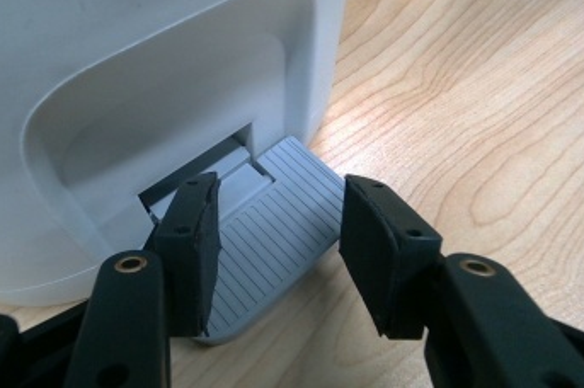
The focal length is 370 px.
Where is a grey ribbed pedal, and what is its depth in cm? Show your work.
Pixel: (281, 230)
Edge pixels: (215, 343), (319, 161)
Apparent size = √((319 − 215)² + (343 − 161)²) = 210 px
Actual size ≈ 5.9 cm
Distance from the camera = focal length × actual size / apparent size = 370 × 5.9 / 210 = 10.4 cm
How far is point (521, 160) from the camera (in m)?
0.136
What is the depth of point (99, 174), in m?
0.087
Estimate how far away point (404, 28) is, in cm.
19.3
